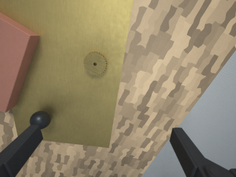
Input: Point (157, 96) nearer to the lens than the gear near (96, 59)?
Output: No
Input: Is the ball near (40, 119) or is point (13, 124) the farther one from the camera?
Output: point (13, 124)
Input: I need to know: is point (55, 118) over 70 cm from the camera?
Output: No
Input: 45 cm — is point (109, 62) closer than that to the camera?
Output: Yes
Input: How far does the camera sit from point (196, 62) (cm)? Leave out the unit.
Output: 25.8
